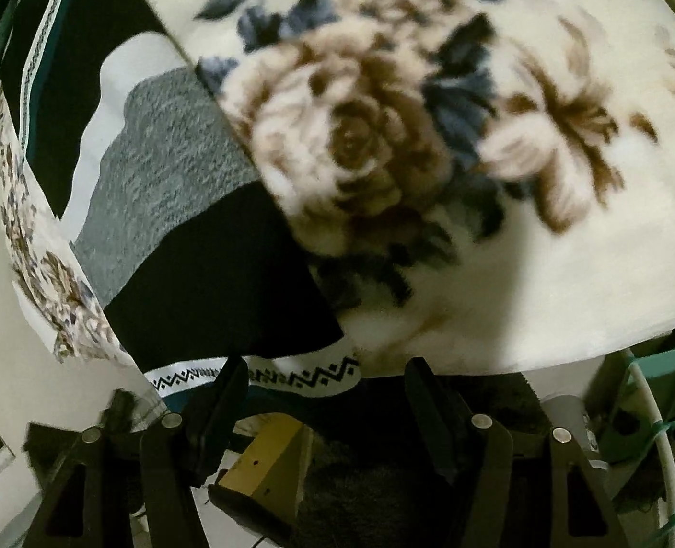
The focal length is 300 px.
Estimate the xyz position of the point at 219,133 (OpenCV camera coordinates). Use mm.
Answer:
(-43, -53, 95)

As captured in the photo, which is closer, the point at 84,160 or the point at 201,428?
the point at 201,428

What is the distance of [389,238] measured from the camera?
9.7 centimetres

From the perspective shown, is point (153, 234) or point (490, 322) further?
point (153, 234)

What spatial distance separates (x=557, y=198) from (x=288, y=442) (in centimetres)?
81.3

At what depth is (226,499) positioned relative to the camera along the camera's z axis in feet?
1.479

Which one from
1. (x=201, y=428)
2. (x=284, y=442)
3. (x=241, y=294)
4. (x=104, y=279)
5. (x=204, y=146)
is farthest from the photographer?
(x=284, y=442)

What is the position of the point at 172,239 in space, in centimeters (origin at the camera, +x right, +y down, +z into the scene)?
(-7.9, -1.7, 12.5)

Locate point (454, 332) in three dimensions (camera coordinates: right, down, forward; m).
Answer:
(0.042, 0.021, 0.099)

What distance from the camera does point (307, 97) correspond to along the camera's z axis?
0.289 feet

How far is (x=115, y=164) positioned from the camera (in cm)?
11.4

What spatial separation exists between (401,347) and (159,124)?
13.8 cm

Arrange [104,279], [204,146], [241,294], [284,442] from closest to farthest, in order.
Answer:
[204,146] → [241,294] → [104,279] → [284,442]

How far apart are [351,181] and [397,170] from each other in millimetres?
16

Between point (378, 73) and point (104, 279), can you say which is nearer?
point (378, 73)

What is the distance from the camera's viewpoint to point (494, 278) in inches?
3.37

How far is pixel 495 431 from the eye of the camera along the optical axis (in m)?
0.067

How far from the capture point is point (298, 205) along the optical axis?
106 millimetres

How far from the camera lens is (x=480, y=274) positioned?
87 millimetres

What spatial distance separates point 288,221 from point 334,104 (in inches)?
1.84

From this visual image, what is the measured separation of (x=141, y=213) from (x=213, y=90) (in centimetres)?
7.2

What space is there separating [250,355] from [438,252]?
98 mm

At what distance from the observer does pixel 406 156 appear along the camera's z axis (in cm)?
8.4
